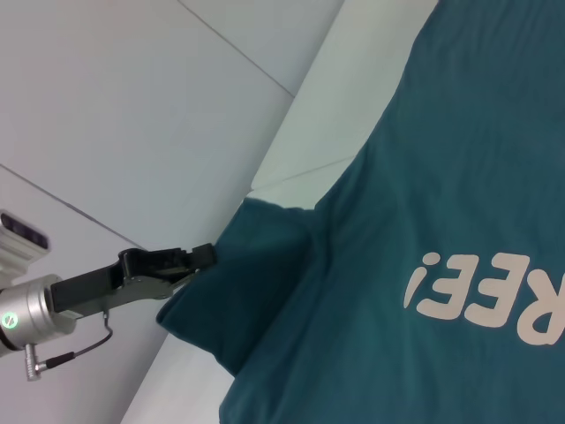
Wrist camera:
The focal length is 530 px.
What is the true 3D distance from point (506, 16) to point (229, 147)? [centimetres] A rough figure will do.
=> About 52 centimetres
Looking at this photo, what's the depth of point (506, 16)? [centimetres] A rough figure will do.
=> About 54 centimetres
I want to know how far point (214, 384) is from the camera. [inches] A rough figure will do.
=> About 24 inches
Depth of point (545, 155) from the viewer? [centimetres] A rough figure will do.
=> About 39 centimetres
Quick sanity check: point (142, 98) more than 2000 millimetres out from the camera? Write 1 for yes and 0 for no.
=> 0
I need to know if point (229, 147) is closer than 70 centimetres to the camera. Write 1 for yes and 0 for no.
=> 0
